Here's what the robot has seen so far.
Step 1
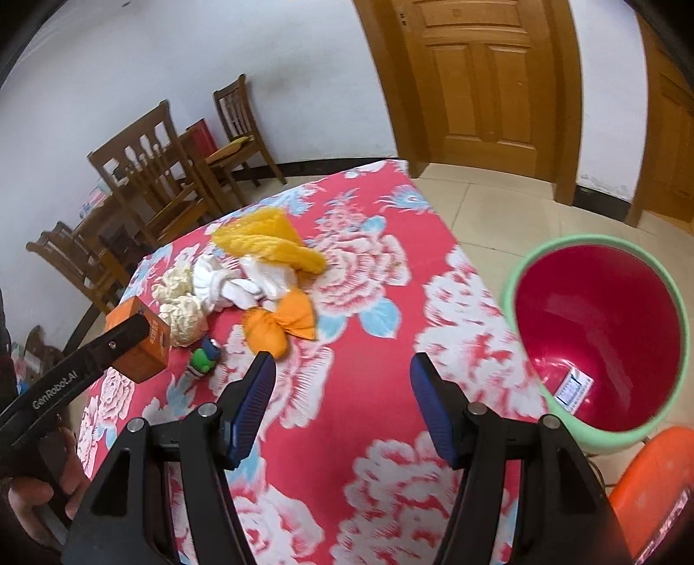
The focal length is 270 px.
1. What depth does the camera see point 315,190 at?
roughly 40.9 centimeters
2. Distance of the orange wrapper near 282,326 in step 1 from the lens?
roughly 22.0 centimeters
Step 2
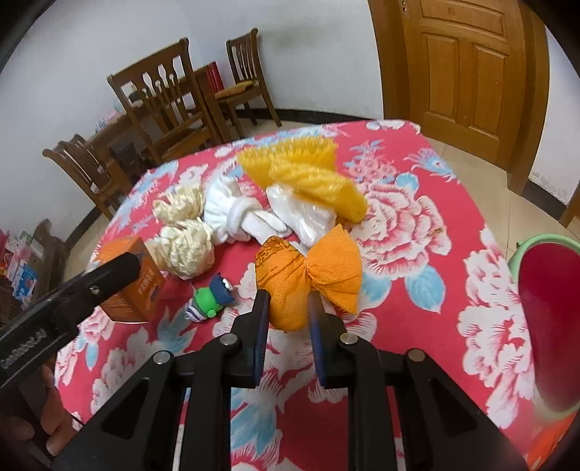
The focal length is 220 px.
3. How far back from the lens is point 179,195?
roughly 24.1 centimeters
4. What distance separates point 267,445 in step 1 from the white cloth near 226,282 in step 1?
roughly 16.0 centimeters
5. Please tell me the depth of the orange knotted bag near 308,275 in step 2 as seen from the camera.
roughly 12.4 centimeters
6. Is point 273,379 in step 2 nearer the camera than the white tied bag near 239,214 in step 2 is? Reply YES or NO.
YES
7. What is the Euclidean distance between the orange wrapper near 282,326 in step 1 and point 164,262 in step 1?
roughly 37.0 centimeters
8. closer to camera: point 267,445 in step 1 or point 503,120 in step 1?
point 267,445 in step 1
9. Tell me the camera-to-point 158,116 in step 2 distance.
roughly 82.1 centimeters
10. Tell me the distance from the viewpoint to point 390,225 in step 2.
roughly 18.7 centimeters
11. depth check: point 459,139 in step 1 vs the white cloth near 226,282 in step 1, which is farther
point 459,139 in step 1
